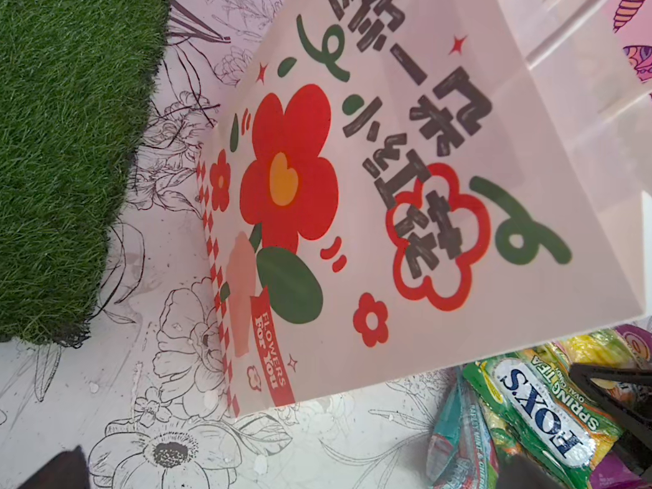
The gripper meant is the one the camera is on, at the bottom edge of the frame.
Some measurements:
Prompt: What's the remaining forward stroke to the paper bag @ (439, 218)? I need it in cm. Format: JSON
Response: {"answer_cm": 8.0}

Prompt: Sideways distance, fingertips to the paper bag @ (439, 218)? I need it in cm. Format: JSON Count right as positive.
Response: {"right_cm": 5.4}

